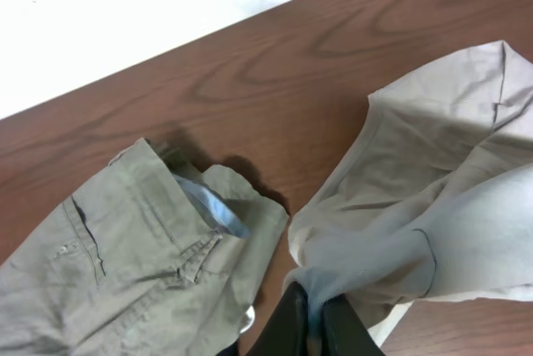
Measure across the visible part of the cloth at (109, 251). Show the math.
Real span: about 27.0 cm
Endpoints: (15, 251), (273, 251)
Apparent span = 273 - 15 = 258 px
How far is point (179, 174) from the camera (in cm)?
43.1
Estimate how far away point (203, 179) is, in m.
0.396
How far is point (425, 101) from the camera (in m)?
0.397
